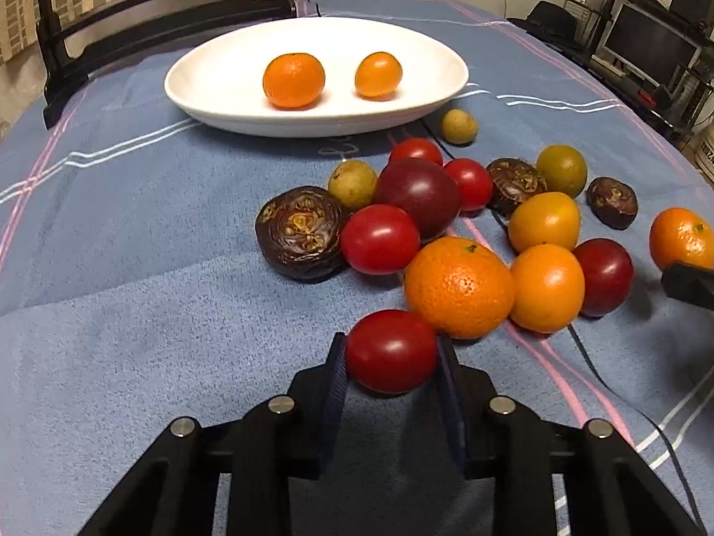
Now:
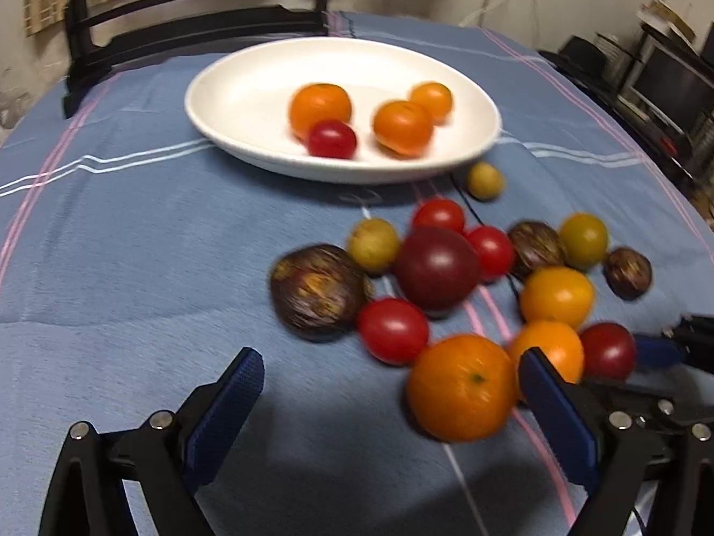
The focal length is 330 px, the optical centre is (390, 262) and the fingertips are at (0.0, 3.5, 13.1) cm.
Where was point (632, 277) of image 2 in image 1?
[617, 204]
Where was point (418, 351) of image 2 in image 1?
[412, 256]
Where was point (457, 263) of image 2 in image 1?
[437, 187]
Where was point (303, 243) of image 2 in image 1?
[285, 190]
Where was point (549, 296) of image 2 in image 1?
[536, 220]
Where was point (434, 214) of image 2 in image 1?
[410, 153]
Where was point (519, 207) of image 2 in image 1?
[495, 148]
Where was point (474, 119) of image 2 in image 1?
[443, 70]
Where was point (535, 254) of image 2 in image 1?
[515, 187]
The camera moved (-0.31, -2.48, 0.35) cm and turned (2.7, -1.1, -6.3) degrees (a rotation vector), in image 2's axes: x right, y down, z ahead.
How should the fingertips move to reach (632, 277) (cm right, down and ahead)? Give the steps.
Match in image 1: (617, 204)
Lens distortion: too large to triangulate
Estimated depth ≈ 18.4 cm
Right of the camera ≈ 16.9 cm
Down from the camera ≈ 1.1 cm
Offset = (right, down, depth) - fingertips = (16.9, 1.1, 18.4) - (0.0, 3.5, 13.1) = (16.9, -2.4, 5.3) cm
Between the fingers? no
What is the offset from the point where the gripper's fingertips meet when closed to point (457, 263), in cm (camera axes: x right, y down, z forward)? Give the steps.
Match in image 1: (437, 187)
Lens distortion: small
Without the rotation = (437, 187) rotated by (-2.7, 1.1, 6.3) degrees = (450, 209)
Parallax in y = 209 - 263 = -54 px
Pixels from centre = 209 - 262 = -53 px
Depth = (focal length * move down - pixels from centre * move ahead) / parallax = (330 * (-2.48) - (-53) * 0.35) / (-54) = (-818.4 - (-18.55)) / (-54) = -799.85 / (-54) = 14.8 cm
Right of the camera = (x - centre x) * depth / focal length = (457 - 390) * 14.8 / 330 = 3.0 cm
Down from the camera = (y - centre y) * depth / focal length = (263 - 262) * 14.8 / 330 = 0.0 cm
Offset = (right, down, depth) - fingertips = (3.0, 0.0, 14.8) - (0.0, 3.5, 13.1) = (3.0, -3.5, 1.7) cm
Between the fingers? no
